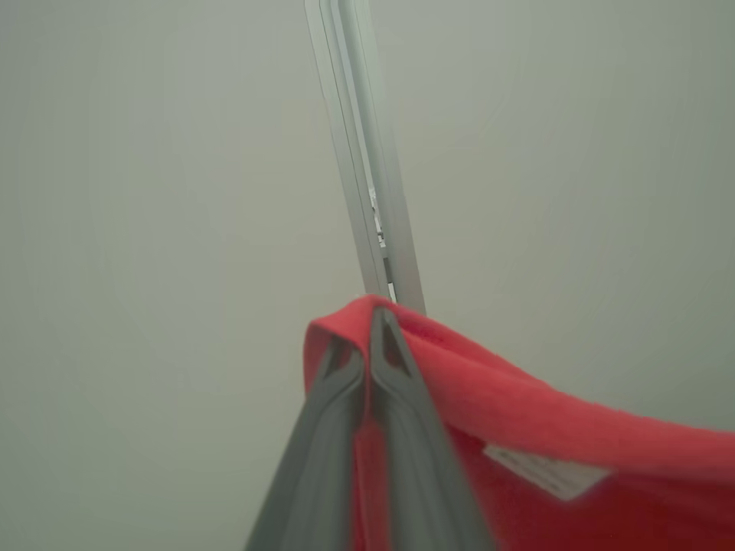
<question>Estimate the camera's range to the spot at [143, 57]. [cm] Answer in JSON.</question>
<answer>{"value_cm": 41.3}</answer>
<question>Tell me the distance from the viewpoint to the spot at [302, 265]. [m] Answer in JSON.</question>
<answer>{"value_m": 0.467}</answer>
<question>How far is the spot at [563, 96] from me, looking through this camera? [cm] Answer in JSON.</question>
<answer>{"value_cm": 52.5}</answer>
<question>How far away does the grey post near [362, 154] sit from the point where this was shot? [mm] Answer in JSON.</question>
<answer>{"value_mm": 477}</answer>
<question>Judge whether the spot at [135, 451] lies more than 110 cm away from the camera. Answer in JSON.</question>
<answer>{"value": false}</answer>
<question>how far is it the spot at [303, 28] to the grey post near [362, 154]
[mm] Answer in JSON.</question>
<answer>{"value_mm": 155}</answer>
